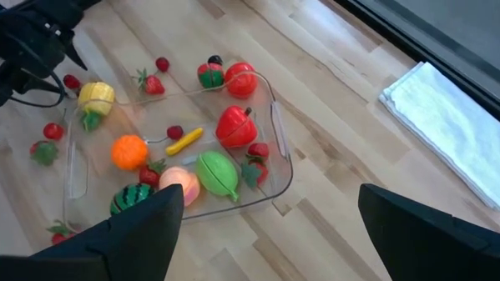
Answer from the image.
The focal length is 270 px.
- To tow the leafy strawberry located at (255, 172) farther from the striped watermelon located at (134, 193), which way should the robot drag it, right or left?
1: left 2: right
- 2
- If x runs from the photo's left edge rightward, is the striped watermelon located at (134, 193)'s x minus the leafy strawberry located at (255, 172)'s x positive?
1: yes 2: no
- 2
